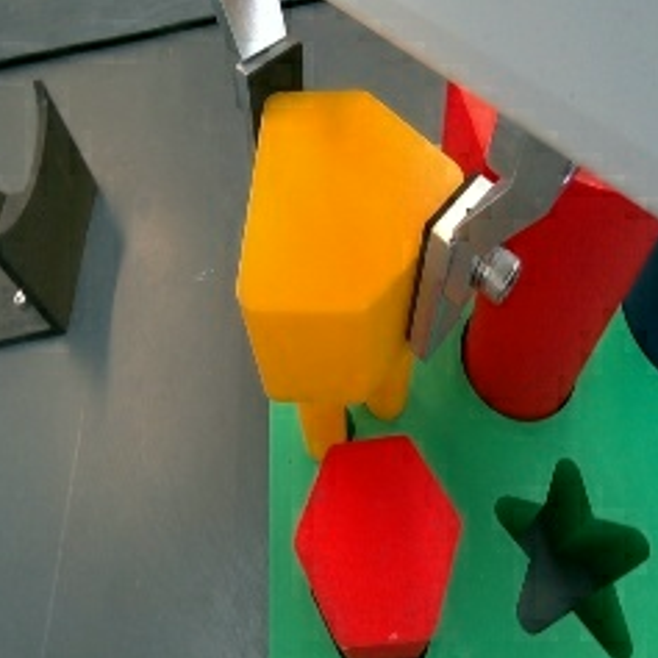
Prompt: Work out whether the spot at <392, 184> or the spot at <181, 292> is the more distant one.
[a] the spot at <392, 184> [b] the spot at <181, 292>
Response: b

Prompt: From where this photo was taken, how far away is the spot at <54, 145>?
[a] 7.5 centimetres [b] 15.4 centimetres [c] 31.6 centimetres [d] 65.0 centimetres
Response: c

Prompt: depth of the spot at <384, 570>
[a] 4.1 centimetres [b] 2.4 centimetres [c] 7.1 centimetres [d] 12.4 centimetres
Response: d

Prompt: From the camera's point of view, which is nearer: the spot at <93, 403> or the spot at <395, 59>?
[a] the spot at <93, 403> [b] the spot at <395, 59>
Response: a

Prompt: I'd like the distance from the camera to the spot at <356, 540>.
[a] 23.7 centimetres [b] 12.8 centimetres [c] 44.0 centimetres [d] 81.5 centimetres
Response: b

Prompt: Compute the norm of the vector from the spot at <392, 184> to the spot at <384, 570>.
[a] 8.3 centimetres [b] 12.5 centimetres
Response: a

